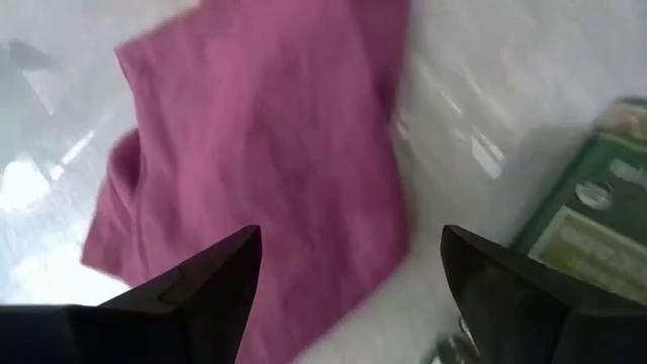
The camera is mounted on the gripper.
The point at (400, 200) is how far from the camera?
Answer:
About 12 cm.
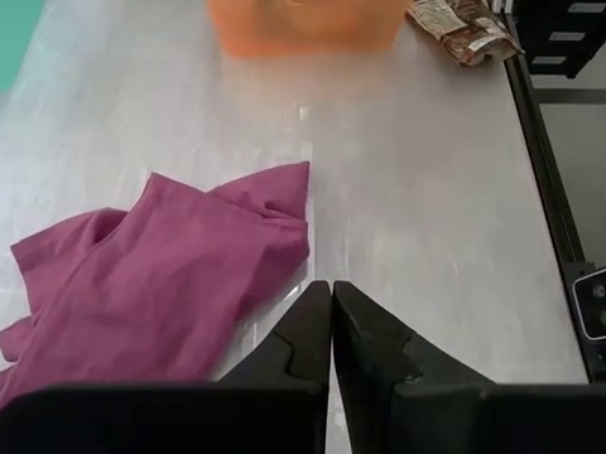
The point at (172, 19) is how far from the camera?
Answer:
About 41 cm.
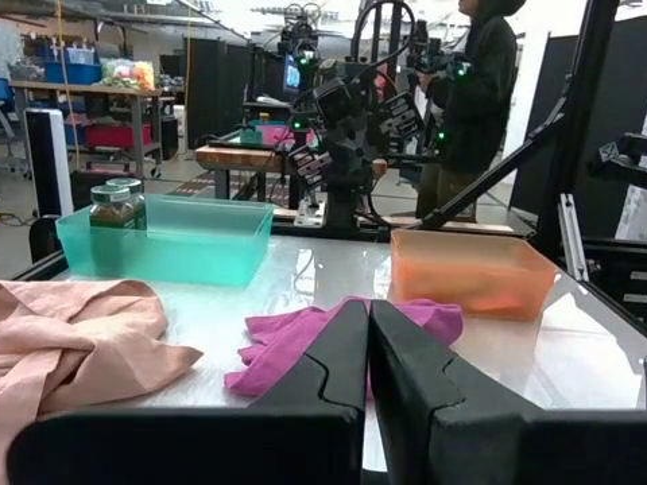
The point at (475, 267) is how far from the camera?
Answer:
About 50 cm.
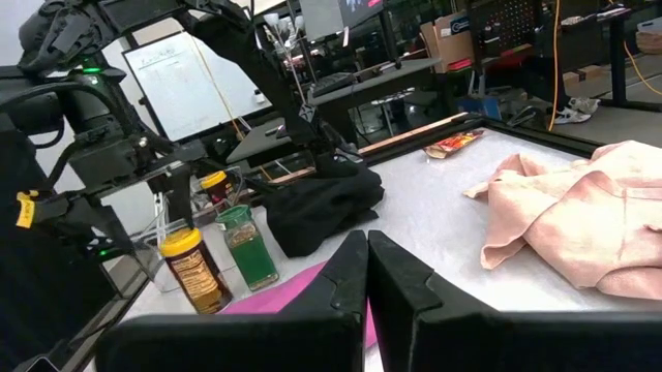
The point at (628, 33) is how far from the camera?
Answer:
About 291 cm.
